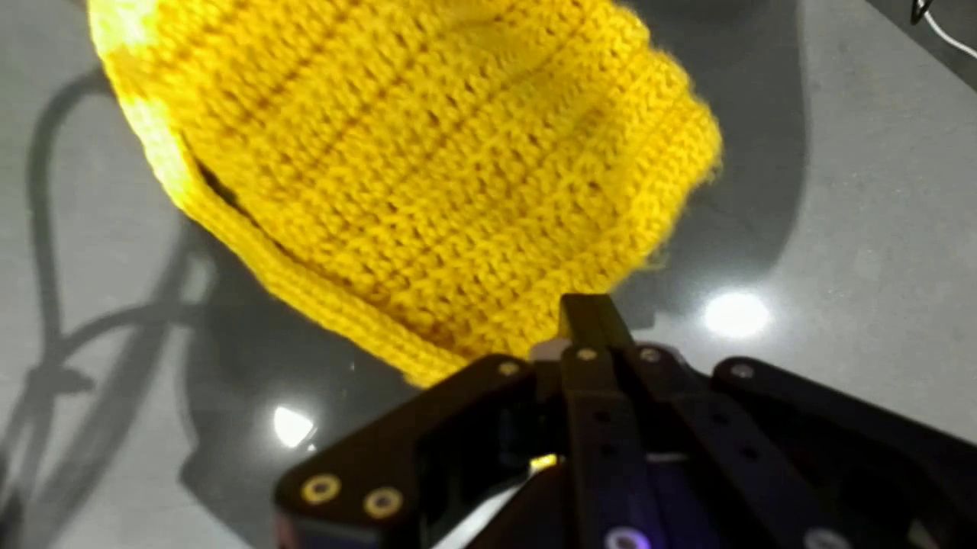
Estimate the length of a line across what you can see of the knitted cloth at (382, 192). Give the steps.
True span ≈ 17.8 cm
Edge pixels: (167, 192), (688, 192)
Span in the image = 688 - 167 = 521 px
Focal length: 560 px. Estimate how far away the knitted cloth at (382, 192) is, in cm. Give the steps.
Depth = focal length · true span / span in the image = 560 · 17.8 / 521 = 19.1 cm
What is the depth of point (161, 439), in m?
0.20
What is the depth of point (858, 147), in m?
0.25
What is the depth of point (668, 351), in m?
0.13
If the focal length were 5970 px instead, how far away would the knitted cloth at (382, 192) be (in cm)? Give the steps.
Depth = focal length · true span / span in the image = 5970 · 17.8 / 521 = 204.0 cm
